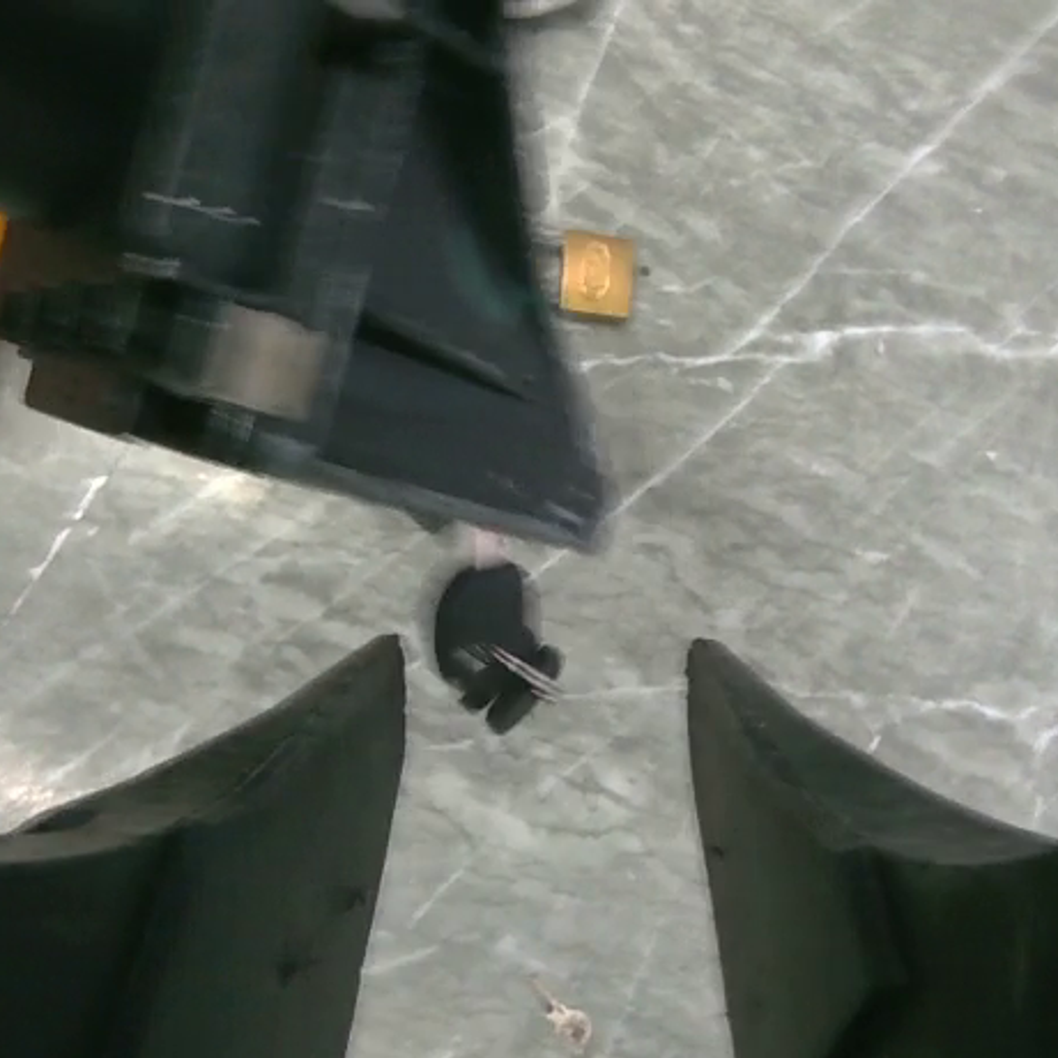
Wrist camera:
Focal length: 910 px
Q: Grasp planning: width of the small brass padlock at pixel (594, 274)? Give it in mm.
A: I'd put it at 34 millimetres.
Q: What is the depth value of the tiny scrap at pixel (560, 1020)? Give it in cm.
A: Estimated at 36.3 centimetres.
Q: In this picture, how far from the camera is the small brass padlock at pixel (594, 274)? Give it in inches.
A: Maybe 15.5 inches.
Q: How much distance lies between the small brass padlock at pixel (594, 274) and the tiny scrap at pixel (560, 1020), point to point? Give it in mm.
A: My estimate is 311 millimetres.
